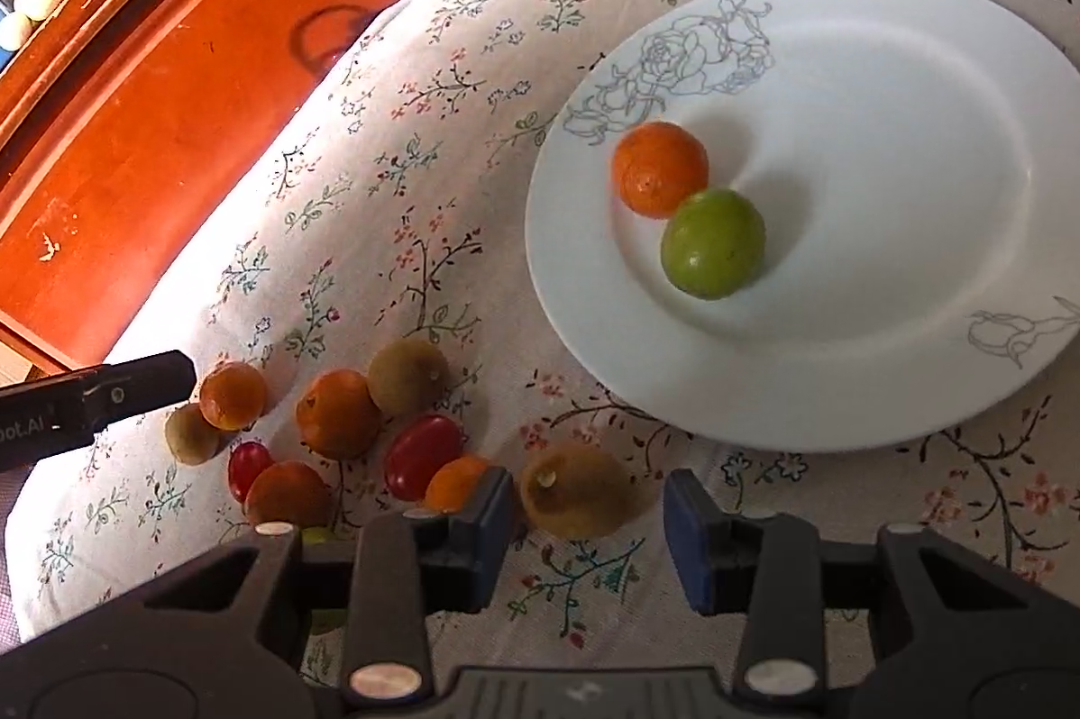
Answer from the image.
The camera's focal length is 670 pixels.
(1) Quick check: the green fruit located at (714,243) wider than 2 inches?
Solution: No
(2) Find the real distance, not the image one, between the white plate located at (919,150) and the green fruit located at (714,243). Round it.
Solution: ~3 inches
